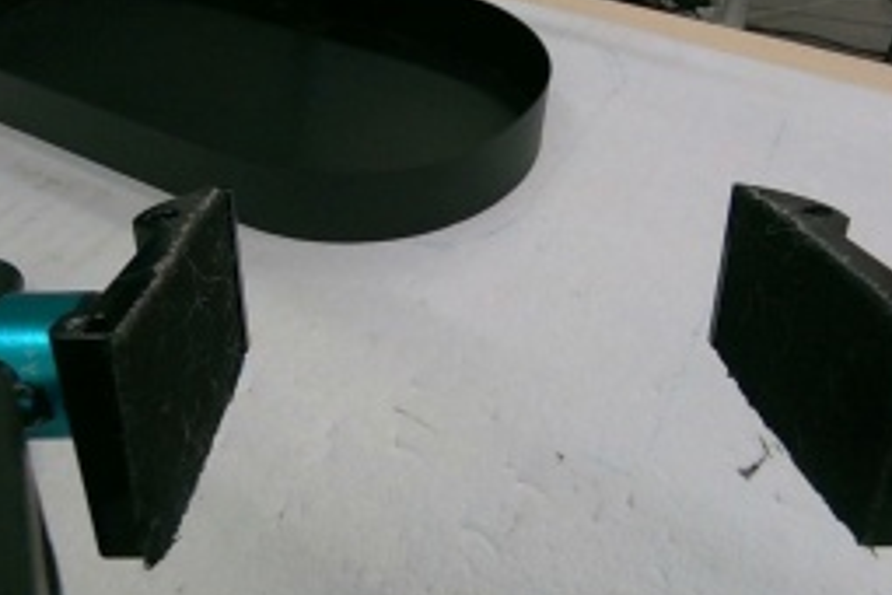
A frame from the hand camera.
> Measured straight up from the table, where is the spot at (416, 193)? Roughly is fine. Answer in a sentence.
Its height is 18 millimeters.
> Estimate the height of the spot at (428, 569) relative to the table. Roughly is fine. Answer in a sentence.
Its height is 0 millimeters.
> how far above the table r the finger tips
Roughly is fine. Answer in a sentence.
The tips are 86 millimeters up.
